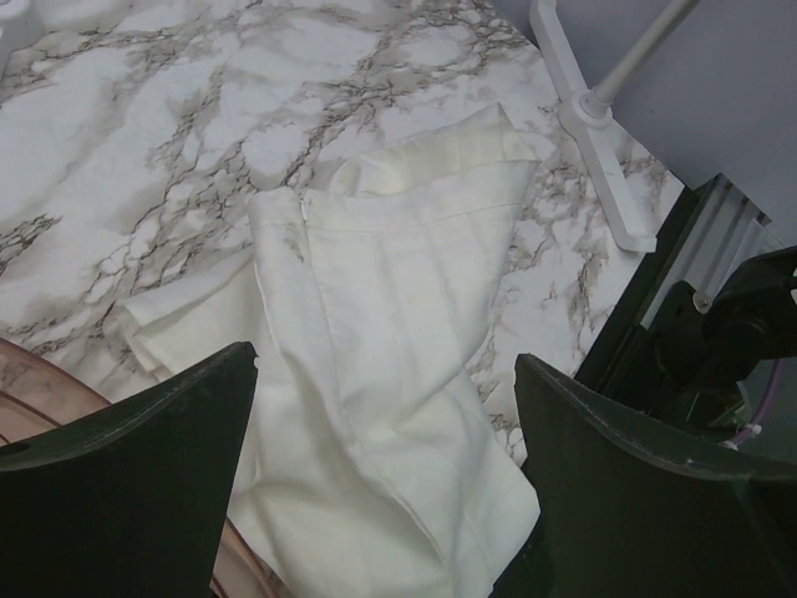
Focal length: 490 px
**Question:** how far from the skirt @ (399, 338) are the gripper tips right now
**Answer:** 168 mm

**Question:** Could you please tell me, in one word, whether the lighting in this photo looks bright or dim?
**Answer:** Dim

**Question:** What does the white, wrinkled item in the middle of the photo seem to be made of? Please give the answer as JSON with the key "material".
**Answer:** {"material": "fabric"}

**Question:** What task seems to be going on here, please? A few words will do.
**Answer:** Handling or folding a white garment

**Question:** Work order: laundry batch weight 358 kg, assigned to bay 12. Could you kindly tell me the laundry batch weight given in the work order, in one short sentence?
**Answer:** The laundry batch weight is 358 kg.

